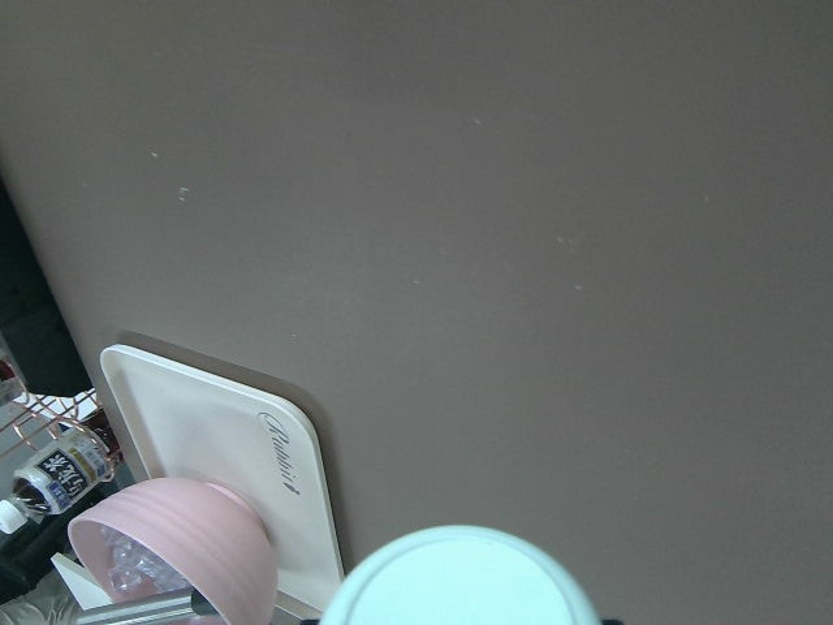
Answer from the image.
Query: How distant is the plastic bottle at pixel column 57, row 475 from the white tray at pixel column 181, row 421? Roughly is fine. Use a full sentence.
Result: The estimated distance from the plastic bottle at pixel column 57, row 475 to the white tray at pixel column 181, row 421 is 18 centimeters.
